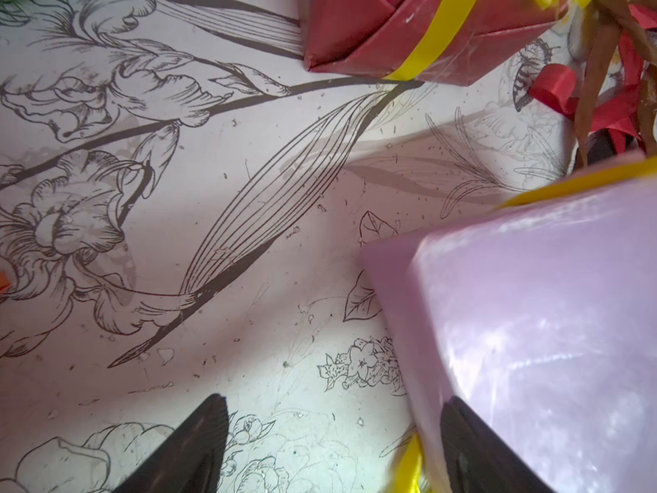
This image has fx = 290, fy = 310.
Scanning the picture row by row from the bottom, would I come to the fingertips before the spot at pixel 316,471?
no
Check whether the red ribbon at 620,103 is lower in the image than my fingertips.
no
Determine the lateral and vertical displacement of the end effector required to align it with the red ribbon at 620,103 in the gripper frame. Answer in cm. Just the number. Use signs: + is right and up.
(25.9, 8.2)
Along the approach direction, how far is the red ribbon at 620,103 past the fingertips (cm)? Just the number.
22.5
